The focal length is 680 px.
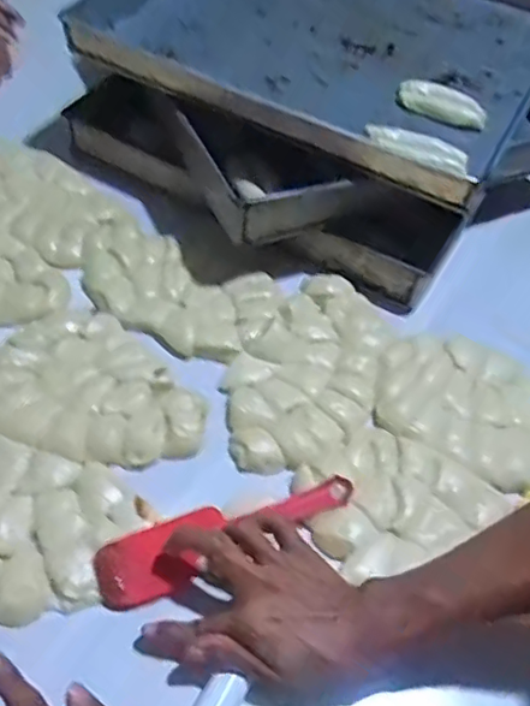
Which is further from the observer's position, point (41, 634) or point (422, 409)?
point (422, 409)

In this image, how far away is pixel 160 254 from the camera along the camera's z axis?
712 millimetres

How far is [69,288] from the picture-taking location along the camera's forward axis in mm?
681

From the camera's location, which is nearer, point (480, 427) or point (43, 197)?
point (480, 427)

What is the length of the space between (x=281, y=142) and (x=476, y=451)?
0.350 metres

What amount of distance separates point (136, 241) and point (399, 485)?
370mm

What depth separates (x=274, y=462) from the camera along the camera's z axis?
0.571m

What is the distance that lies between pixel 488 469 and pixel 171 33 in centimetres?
59.5

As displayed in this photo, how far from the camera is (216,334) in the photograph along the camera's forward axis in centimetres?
64.6

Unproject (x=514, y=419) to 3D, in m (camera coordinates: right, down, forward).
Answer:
(0.228, 0.060, 0.623)

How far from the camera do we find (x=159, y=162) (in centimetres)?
75.0

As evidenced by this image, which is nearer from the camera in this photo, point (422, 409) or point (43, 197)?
point (422, 409)

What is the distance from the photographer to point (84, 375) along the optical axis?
613 millimetres

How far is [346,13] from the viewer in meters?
0.831

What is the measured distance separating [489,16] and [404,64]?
173 millimetres

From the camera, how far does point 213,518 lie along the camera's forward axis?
507 millimetres

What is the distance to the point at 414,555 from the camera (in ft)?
1.727

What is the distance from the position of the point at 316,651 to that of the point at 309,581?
4.5cm

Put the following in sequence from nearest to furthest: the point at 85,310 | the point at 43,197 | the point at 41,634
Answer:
the point at 41,634
the point at 85,310
the point at 43,197

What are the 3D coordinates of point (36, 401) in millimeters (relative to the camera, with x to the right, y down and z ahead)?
(-196, 41, 591)

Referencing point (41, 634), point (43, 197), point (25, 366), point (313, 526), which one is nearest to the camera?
point (41, 634)

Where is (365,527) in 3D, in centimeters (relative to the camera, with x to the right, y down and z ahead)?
(7.9, 13.7, 53.8)

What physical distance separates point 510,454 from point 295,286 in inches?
10.57
